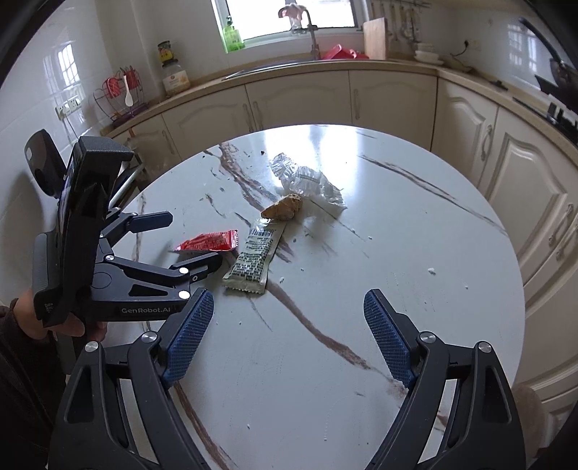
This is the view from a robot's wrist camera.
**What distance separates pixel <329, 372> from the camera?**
Roughly 4.9 in

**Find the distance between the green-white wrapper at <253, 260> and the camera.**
Roughly 7.5 in

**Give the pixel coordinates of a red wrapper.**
<210, 241>

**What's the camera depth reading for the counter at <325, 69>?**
Roughly 26.9 in

